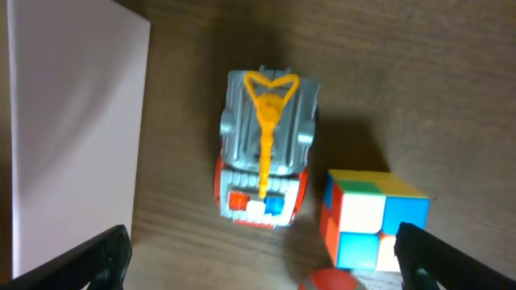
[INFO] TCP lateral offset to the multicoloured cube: 3 inches right
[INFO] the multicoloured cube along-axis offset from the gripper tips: 2 inches
